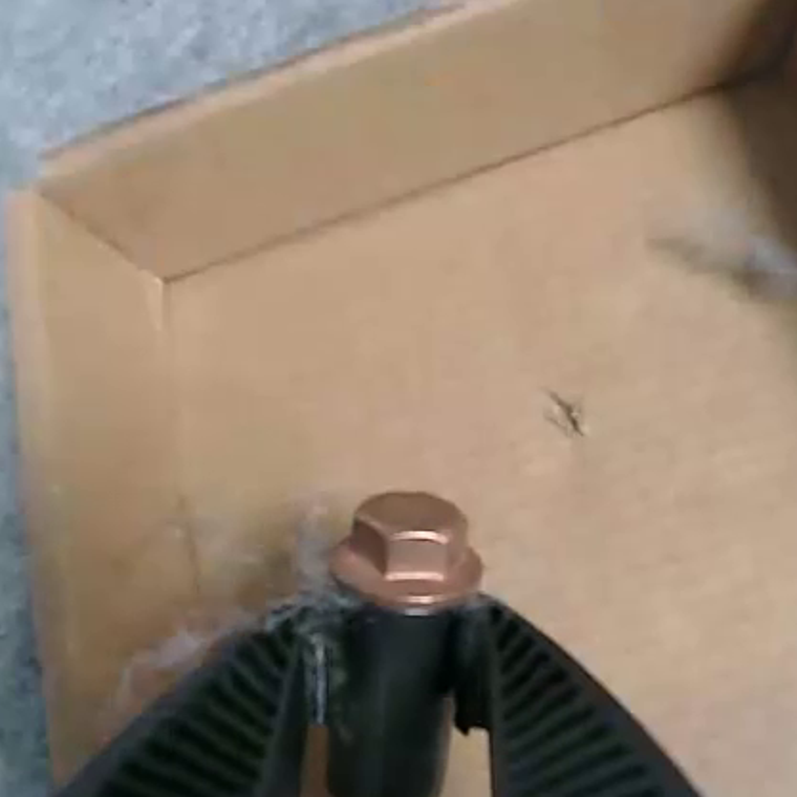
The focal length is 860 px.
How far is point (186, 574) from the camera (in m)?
0.173
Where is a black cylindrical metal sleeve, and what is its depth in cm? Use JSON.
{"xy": [388, 719], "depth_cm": 11.9}
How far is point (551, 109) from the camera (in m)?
0.179
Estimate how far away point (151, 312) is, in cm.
19.3
